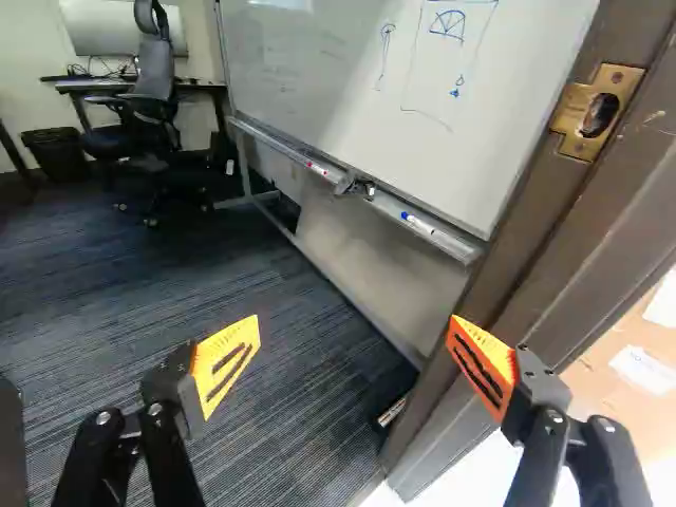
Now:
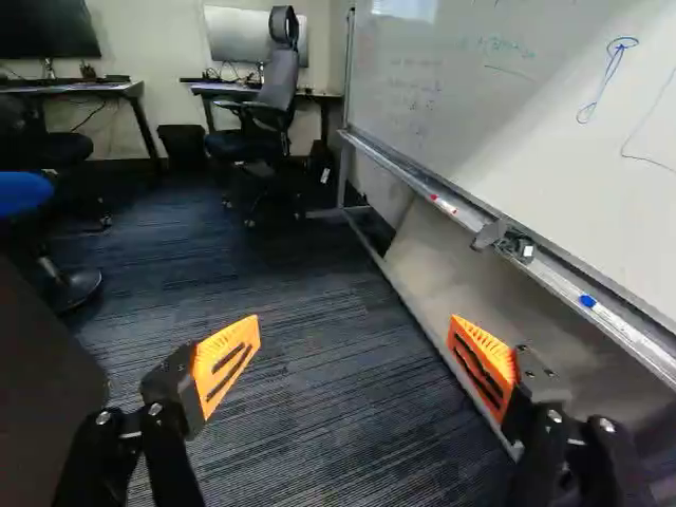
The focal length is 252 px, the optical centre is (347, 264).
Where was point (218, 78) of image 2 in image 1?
[86, 74]
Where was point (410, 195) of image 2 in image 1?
[305, 172]
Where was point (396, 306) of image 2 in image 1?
[309, 272]
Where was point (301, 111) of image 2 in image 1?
[189, 103]
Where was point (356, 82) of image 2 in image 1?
[234, 68]
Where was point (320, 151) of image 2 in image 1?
[221, 143]
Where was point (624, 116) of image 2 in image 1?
[396, 82]
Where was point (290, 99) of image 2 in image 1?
[171, 89]
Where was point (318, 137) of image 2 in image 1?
[215, 129]
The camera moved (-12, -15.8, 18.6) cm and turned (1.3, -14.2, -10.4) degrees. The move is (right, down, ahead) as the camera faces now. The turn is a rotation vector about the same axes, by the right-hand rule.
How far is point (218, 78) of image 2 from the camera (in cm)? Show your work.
In image 1: (86, 74)
Lens distortion: too large to triangulate
Estimated depth ≈ 231.3 cm
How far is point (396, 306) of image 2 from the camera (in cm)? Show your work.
In image 1: (309, 272)
Lens distortion: small
With the camera's turn undone = (309, 272) rotated by (-1.3, 14.2, 10.4) degrees = (370, 276)
Parallax in y = 276 − 306 = -30 px
Pixels from centre = 276 − 264 = 12 px
Depth = (focal length × move down − pixels from centre × move ahead) / parallax = (252 × (-15.8) − 12 × 18.6) / (-30) = (-3981.6 − 223.2) / (-30) = -4204.8 / (-30) = 140.2 cm
